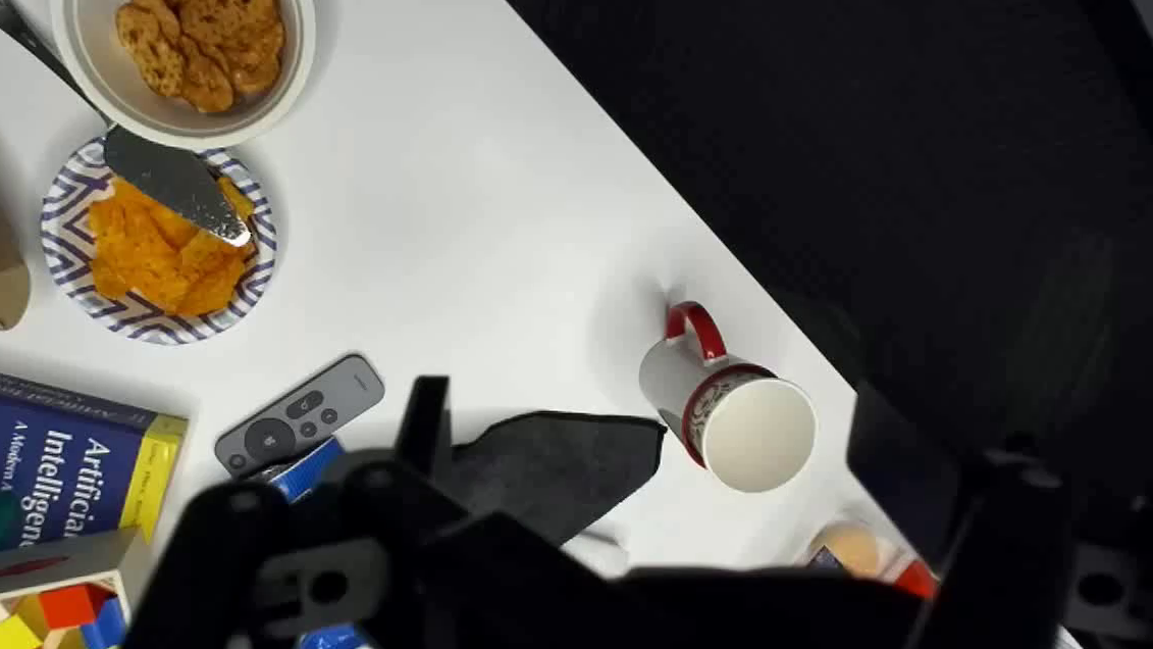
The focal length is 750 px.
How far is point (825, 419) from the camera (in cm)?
71.6
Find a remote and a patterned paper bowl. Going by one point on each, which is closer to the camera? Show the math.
Remote: pixel (339, 394), depth ≈ 60.2 cm
Patterned paper bowl: pixel (130, 317), depth ≈ 53.7 cm
Depths: 53.7 < 60.2
Closer: patterned paper bowl
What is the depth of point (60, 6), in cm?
45.6
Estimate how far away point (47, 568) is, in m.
0.51
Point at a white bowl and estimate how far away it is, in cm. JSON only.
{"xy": [162, 120], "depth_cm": 49.0}
